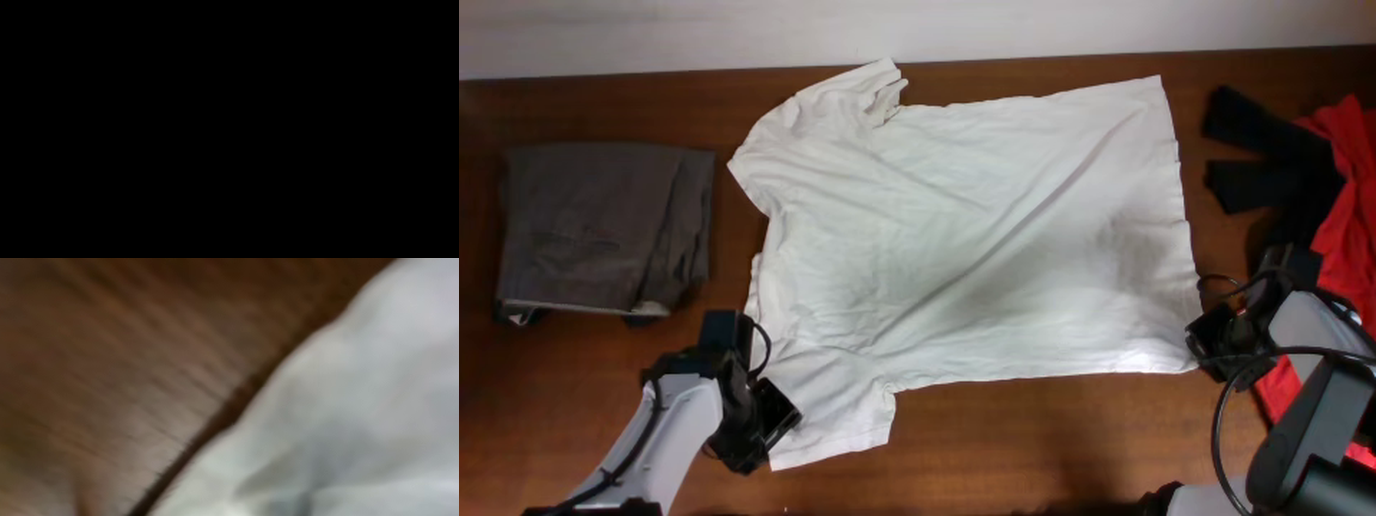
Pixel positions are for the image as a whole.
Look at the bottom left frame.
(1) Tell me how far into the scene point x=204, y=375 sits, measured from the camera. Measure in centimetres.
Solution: 6.5 centimetres, roughly.
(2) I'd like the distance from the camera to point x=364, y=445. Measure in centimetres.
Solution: Maybe 7.9 centimetres.
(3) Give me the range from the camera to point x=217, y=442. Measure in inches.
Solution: The camera is 2.9 inches from point x=217, y=442.
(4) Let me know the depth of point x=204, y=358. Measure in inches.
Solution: The depth is 2.5 inches.
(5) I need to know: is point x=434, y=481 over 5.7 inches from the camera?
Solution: Nope.
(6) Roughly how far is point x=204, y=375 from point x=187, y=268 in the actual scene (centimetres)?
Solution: Best guess: 1.8 centimetres.
